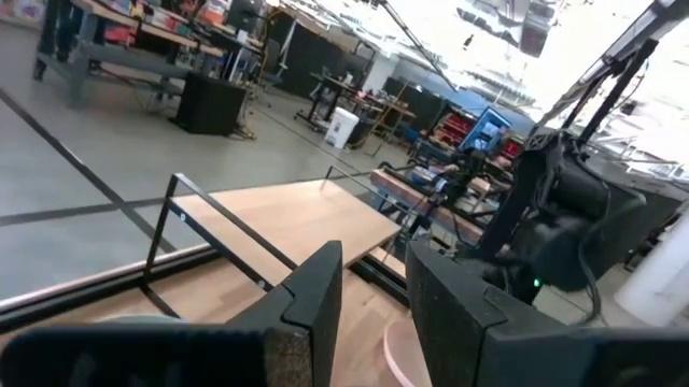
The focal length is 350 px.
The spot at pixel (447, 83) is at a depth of 16.2 ft.
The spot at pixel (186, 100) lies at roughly 11.6 ft from the camera.
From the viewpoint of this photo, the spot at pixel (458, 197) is 6.3 ft away.
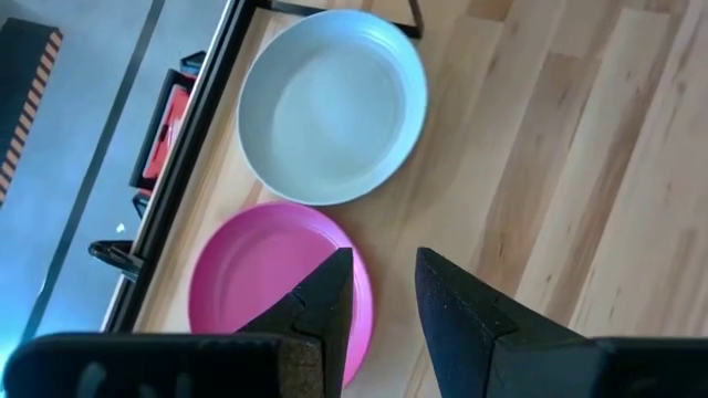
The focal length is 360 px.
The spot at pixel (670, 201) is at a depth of 0.9 ft.
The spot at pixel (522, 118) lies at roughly 1.0 ft from the camera.
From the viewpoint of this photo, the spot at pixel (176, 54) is 5.2 ft away.
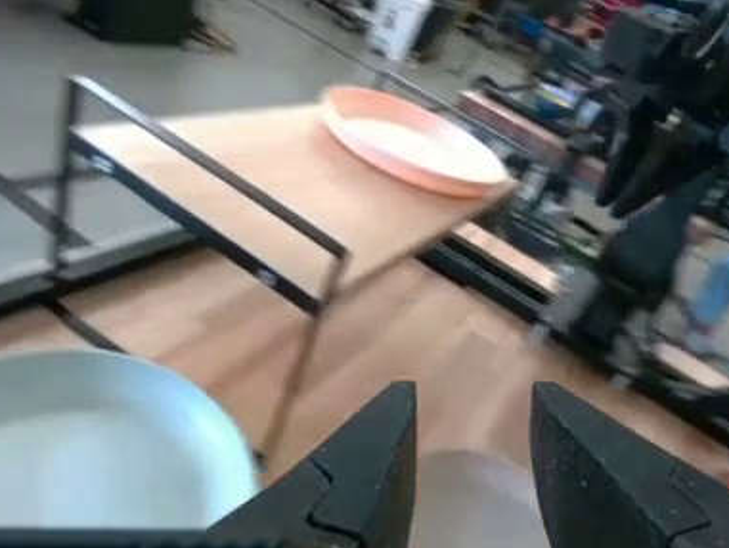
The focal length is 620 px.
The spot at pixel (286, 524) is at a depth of 0.2 ft.
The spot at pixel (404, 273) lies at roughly 2.4 ft from the camera.
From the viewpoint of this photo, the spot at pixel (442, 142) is 2.3 ft away.
